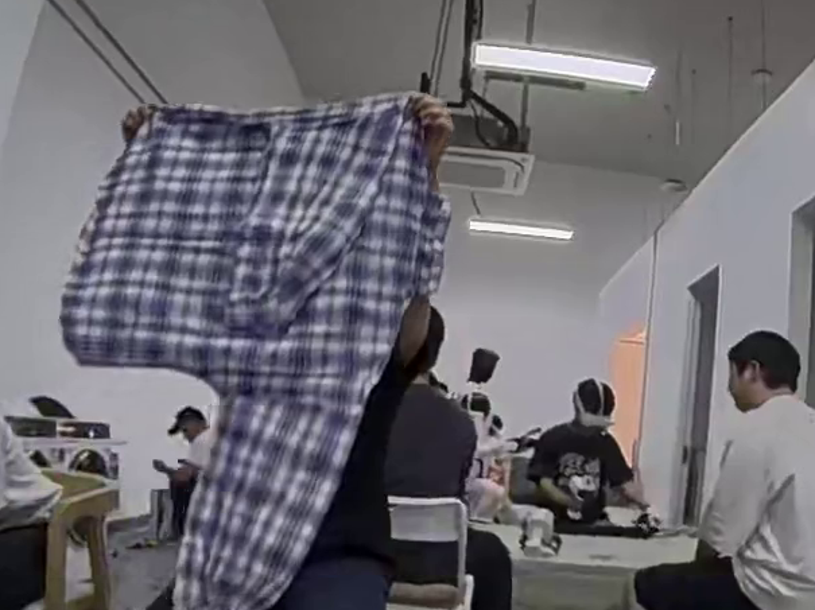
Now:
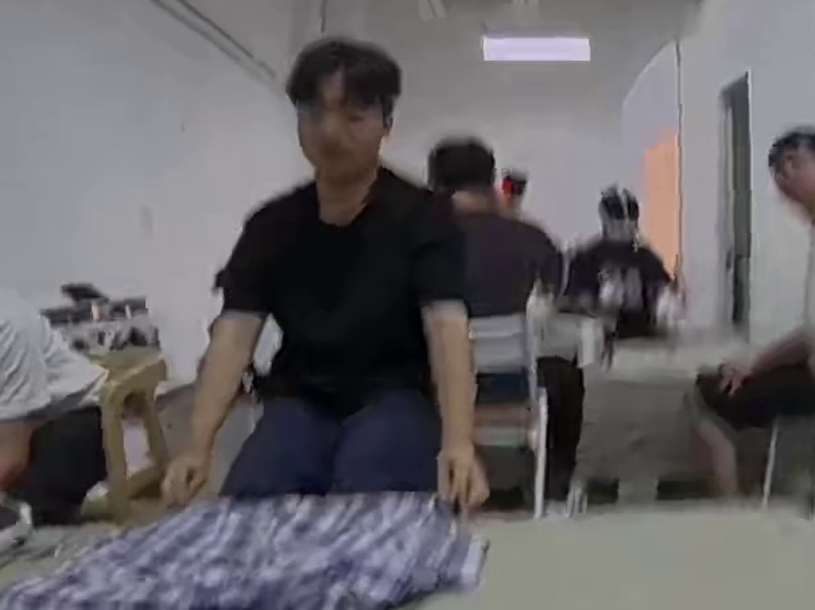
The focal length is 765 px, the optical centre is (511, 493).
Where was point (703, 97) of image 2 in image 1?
[675, 291]
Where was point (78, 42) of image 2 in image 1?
[86, 157]
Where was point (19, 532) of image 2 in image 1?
out of view
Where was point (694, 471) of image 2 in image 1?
out of view
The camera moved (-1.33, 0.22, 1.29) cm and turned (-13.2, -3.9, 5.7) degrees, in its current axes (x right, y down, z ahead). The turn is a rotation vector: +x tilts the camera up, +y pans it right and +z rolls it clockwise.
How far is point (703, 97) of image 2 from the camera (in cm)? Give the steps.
Same point in image 1: (675, 291)
Lens distortion: too large to triangulate
Depth: about 550.2 cm
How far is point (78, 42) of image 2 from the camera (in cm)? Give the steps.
Same point in image 1: (86, 157)
Lens distortion: too large to triangulate
Depth: about 368.8 cm
